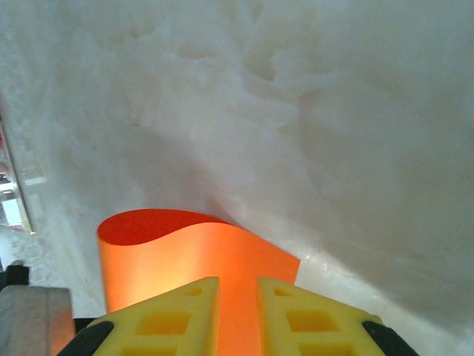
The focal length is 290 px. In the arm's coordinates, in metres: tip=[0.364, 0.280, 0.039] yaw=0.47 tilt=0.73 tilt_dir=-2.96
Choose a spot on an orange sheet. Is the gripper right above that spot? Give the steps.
Orange sheet: pixel (155, 250)
Going straight down, the gripper lands at: (284, 258)
Gap right in the image ≈ -0.039 m
Gap up in the image ≈ 0.003 m
Image right, in the arm's axes = (cos(yaw), sin(yaw)) = (cos(0.47), sin(0.47)) = (0.892, 0.453)
Image up, in the arm's axes = (-sin(yaw), cos(yaw)) = (-0.453, 0.892)
Move = gap right * image right + gap up * image up = -0.039 * (0.892, 0.453) + 0.003 * (-0.453, 0.892) = (-0.036, -0.015) m
Goal = tip + move = (0.364, 0.280) + (-0.036, -0.015) = (0.328, 0.265) m
Length of the move = sqrt((-0.036)^2 + (-0.015)^2) = 0.039 m
Lined up (within 0.02 m)? 0.039 >= 0.02, so no
